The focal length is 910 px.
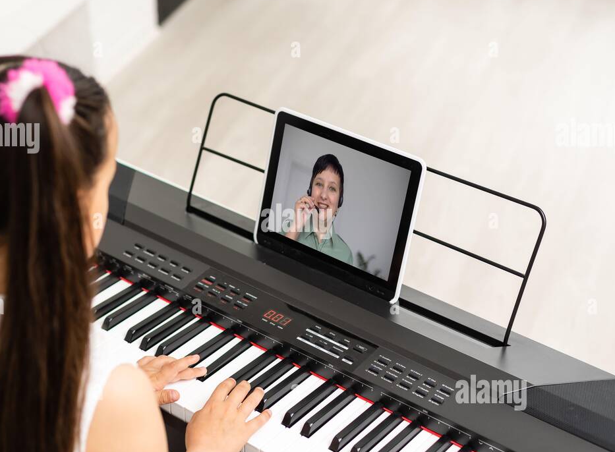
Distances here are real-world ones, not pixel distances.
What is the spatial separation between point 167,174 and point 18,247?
256 cm

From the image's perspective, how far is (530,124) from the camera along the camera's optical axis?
387 centimetres

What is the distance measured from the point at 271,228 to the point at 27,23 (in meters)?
1.82

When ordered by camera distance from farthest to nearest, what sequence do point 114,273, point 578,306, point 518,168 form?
point 518,168
point 578,306
point 114,273

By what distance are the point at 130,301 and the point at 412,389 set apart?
0.59 m

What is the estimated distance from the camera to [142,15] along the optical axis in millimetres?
4275

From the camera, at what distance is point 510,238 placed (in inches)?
128

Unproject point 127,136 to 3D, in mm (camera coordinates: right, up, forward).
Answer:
(-743, 371, 3762)

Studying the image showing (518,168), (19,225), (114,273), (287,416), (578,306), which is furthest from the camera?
(518,168)

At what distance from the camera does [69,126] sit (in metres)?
1.04

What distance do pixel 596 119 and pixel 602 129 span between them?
0.09 metres

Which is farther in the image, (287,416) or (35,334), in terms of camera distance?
(287,416)

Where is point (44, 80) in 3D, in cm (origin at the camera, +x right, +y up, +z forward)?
(-29, 16, 100)

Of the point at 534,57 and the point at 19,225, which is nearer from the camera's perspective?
the point at 19,225

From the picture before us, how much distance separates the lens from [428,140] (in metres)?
3.79

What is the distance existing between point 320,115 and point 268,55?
0.57 m

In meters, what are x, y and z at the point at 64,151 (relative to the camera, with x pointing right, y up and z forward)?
(-0.26, 0.08, 0.98)

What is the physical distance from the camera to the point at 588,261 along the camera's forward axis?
3.16 m

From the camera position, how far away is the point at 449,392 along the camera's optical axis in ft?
4.92

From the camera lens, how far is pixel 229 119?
3.87 m

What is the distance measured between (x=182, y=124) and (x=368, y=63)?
988 mm

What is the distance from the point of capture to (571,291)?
3033 millimetres
